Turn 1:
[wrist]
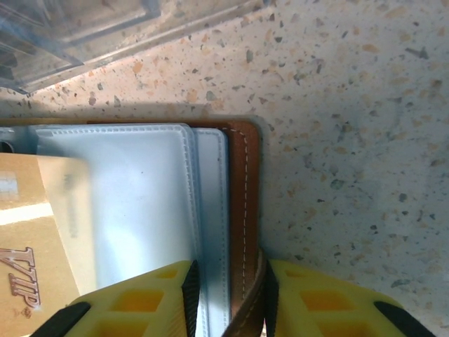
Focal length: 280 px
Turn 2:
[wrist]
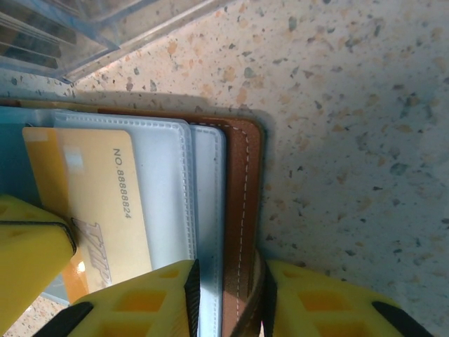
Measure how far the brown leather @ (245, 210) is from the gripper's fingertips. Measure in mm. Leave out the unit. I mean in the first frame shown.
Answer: 24
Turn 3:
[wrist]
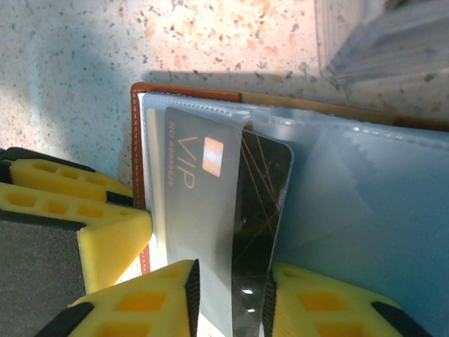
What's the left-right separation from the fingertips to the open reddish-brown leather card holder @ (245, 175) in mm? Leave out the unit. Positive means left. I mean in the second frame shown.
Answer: -4
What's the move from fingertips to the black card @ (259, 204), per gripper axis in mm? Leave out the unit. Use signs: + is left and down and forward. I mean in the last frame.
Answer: (-9, -26, +4)
